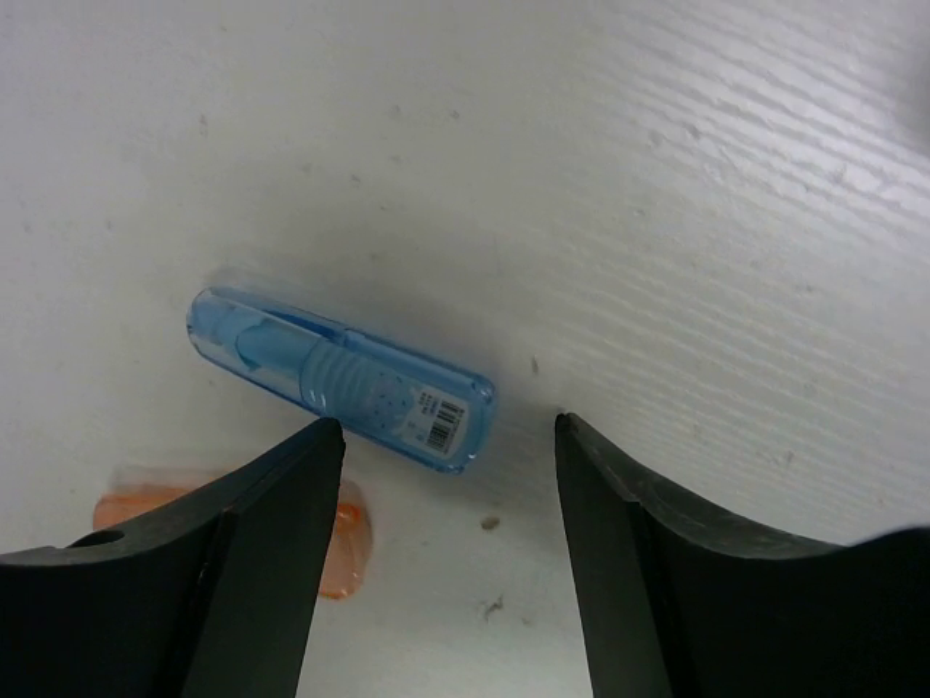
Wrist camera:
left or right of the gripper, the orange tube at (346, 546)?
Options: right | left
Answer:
left
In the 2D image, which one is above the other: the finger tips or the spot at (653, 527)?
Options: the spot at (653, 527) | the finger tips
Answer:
the finger tips
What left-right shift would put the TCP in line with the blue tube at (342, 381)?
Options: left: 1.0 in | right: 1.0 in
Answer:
left: 1.0 in
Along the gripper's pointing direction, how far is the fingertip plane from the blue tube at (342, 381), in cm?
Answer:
0.7 cm
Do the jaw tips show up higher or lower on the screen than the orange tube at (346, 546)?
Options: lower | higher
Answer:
higher
